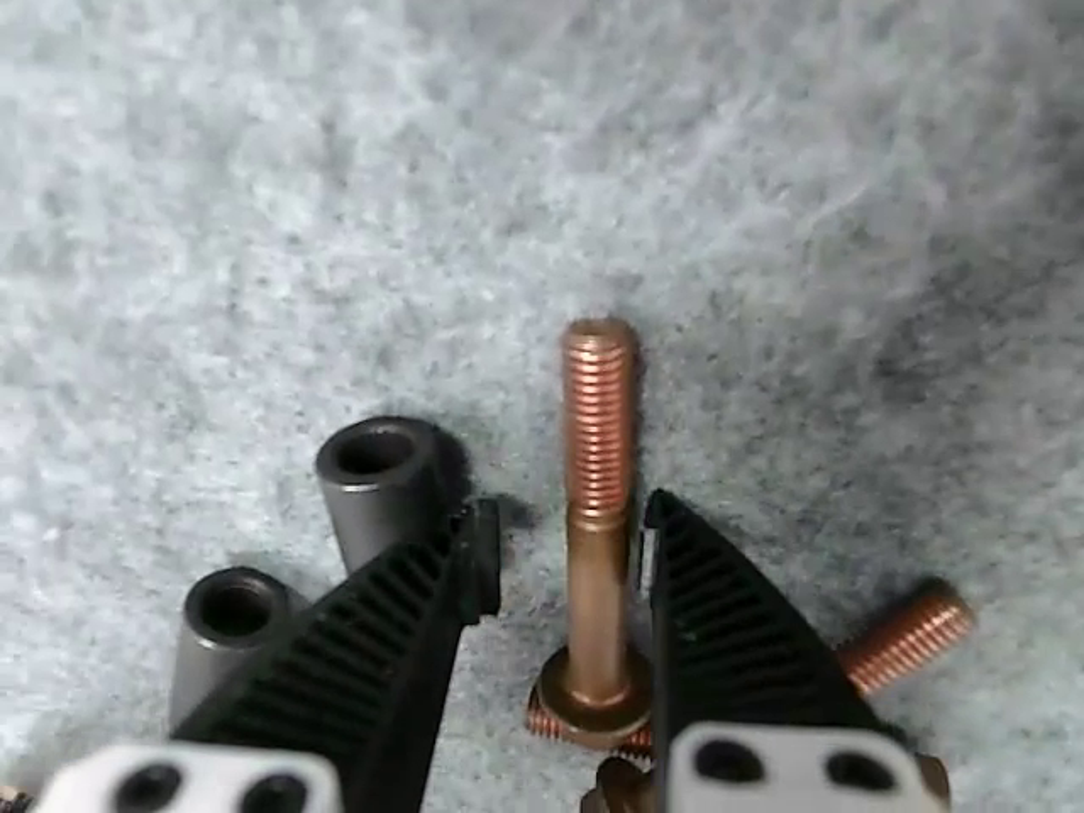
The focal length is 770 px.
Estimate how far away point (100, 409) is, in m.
0.126
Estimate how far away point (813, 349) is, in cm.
10.4
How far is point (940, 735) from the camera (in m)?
0.144
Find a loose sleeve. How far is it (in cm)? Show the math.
Position in the image: (381, 483)
Edge pixels: (327, 510), (461, 445)
Size in pixels = √((461 - 327)² + (510 - 445)²) = 149 px
True size ≈ 2.3 cm
Distance from the camera = focal length × true size / size in pixels = 770 × 2.3 / 149 = 11.9 cm
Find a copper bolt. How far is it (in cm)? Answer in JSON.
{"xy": [597, 492], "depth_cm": 11.6}
